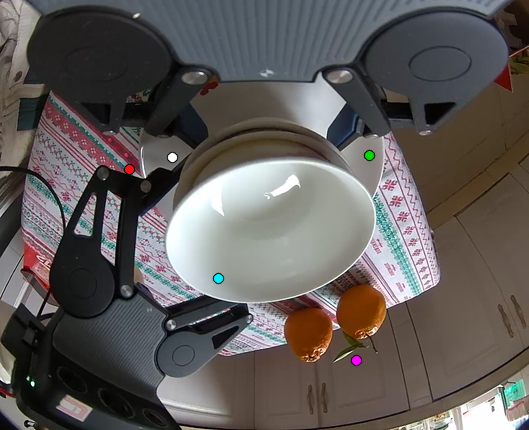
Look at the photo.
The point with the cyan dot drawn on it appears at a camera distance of 146 mm.
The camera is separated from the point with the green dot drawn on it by 172 mm.
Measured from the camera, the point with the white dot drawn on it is 198 mm away.
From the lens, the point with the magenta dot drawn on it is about 823 mm away.
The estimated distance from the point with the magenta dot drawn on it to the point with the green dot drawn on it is 975 mm.
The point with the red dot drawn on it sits 222 mm from the camera.
